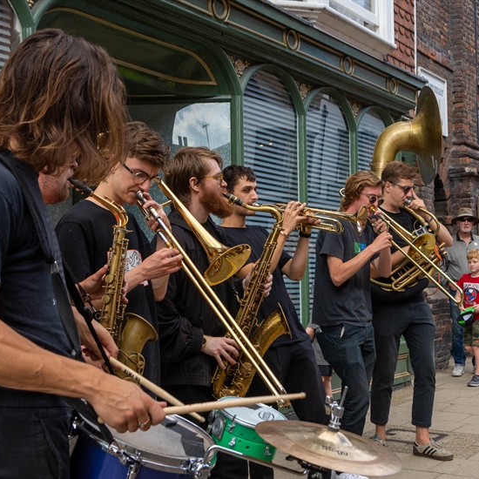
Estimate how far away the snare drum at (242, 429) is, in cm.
277.1
